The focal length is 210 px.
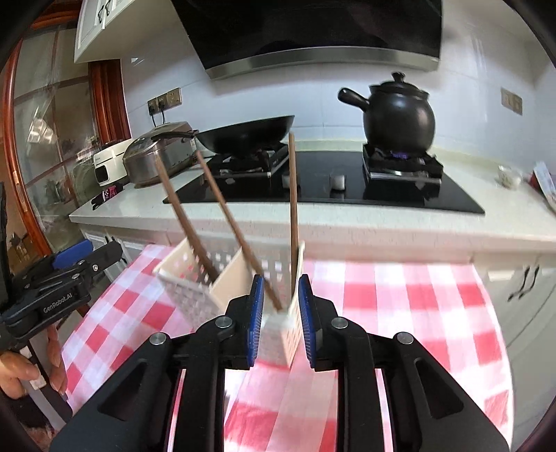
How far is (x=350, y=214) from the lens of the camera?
360mm

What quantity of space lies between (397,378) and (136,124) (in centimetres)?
148.5

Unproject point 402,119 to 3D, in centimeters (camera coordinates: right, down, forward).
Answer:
(29.0, -26.1, 39.8)

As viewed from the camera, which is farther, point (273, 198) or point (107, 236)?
point (107, 236)

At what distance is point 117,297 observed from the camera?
0.361 m

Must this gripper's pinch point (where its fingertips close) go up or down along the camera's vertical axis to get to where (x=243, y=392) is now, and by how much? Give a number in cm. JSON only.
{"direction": "down", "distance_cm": 16.5}

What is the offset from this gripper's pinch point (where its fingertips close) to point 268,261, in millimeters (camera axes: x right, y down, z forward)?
(-14, -1, 114)

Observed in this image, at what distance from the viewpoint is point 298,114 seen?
0.787 meters

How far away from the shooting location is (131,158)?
64.8cm

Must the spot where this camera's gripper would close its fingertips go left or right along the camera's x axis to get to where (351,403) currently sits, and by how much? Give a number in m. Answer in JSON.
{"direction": "right", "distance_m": 0.018}

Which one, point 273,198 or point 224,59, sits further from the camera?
point 224,59

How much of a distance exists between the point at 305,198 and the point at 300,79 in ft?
1.997

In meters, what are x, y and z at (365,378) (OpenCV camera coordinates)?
(0.025, 0.043, 0.048)

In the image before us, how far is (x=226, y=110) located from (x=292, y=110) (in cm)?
30.7

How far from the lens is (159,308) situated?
0.337 metres

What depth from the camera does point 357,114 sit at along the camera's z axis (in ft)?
2.372

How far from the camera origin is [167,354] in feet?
0.186

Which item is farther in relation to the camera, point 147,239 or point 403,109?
point 147,239

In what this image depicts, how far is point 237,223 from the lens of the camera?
0.390 meters

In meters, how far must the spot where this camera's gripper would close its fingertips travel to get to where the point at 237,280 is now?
0.113

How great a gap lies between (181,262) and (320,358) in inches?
8.77

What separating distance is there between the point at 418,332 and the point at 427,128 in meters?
0.451

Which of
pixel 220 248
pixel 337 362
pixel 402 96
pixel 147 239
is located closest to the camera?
pixel 337 362

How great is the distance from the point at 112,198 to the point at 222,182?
0.585 meters

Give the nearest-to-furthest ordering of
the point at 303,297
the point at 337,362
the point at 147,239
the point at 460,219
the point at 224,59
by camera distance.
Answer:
1. the point at 337,362
2. the point at 303,297
3. the point at 460,219
4. the point at 147,239
5. the point at 224,59

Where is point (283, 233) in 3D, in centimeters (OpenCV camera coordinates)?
(0.6, 0.6, 37.1)

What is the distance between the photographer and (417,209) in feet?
1.146
